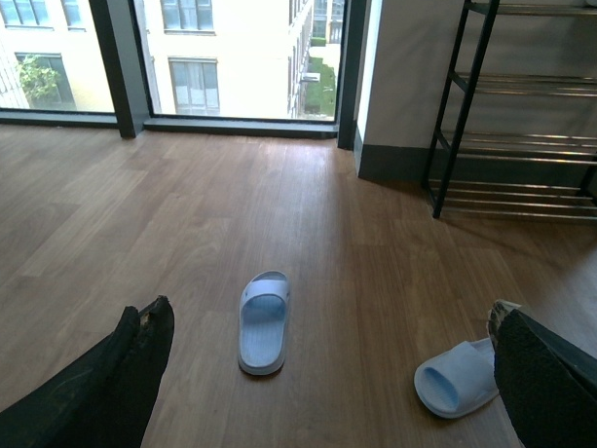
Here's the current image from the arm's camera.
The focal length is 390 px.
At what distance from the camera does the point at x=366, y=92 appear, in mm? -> 1200 millimetres.
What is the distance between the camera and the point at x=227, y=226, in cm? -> It's 101.0 centimetres away.
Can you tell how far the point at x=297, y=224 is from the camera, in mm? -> Maybe 1023 millimetres.
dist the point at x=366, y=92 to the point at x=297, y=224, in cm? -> Around 49.1 centimetres.
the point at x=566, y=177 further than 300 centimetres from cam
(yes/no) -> No
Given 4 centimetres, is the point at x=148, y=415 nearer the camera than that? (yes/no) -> No
